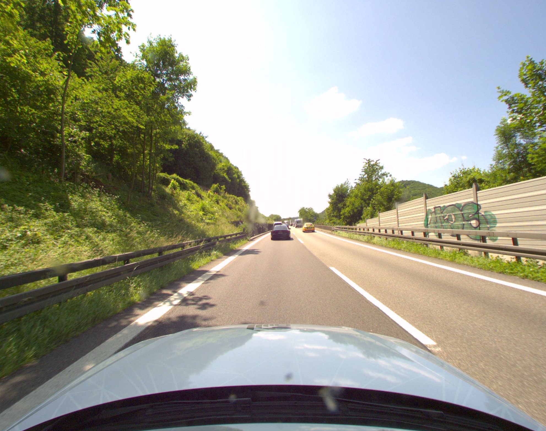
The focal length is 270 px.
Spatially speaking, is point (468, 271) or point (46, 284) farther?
point (468, 271)

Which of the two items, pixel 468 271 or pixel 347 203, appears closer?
pixel 468 271

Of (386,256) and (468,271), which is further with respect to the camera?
(386,256)

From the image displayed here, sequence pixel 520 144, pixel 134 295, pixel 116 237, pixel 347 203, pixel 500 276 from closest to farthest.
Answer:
pixel 134 295 < pixel 500 276 < pixel 116 237 < pixel 520 144 < pixel 347 203

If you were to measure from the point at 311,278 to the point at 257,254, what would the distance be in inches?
261

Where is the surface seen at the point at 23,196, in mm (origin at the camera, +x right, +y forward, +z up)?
(-10735, 11187, 817)

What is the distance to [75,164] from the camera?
15976mm

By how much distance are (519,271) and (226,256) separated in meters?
10.4

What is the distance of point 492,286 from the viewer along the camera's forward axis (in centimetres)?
636

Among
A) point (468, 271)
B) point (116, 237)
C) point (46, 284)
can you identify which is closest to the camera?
point (46, 284)

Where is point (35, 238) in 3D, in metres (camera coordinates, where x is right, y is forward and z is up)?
(-7.54, 8.25, -0.73)

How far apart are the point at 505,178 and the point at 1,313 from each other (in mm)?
18678

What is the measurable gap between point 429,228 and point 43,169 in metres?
20.6

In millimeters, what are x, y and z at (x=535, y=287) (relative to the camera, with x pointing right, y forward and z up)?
(5991, 6243, -1630)

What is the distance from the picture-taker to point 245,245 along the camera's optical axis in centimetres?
1942

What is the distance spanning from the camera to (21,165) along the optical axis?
14059 mm

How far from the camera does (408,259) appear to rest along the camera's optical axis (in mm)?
10776

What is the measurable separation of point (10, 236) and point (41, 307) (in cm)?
641

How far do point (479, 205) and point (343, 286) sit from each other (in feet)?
30.4

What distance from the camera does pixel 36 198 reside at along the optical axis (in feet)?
38.3

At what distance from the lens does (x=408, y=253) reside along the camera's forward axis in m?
13.0

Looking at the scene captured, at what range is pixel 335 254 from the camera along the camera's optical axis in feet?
41.5

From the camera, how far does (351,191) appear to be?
48971 millimetres
